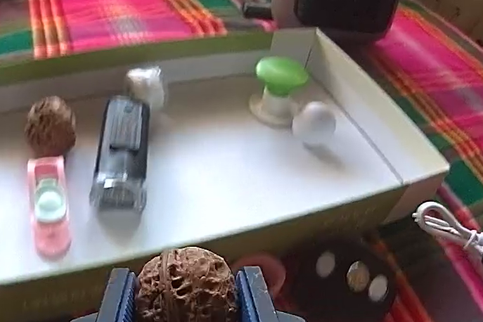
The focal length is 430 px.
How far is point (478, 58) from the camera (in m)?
0.393
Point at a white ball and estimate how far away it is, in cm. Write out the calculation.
Position in the image: (315, 125)
Edge pixels: (299, 140), (330, 109)
Apparent size = sqrt((330 - 299)**2 + (140 - 109)**2) = 44 px
Real size ~ 2.6 cm
Depth = focal length * real size / apparent size = 430 * 2.6 / 44 = 25.4 cm
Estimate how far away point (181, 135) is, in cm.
25.1
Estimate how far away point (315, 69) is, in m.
0.304
